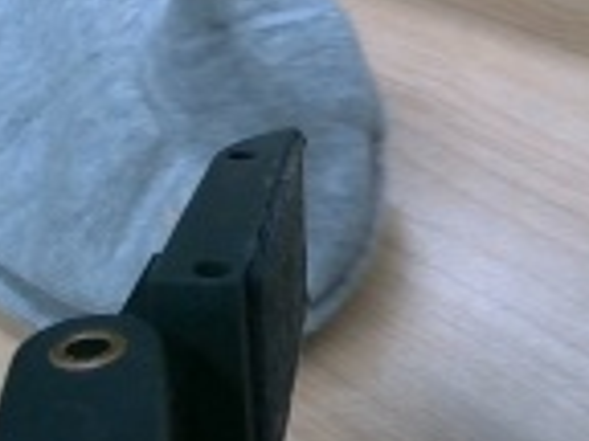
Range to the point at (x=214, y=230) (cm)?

The depth is 8.3 cm.

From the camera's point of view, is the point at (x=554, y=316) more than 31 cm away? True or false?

false

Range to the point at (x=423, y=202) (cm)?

About 15.3 cm from the camera.

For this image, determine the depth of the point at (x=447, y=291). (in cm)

That's 14.2 cm.

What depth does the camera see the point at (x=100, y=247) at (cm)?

About 14.4 cm.

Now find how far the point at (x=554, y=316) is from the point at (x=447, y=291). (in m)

They're about 0.017 m apart.

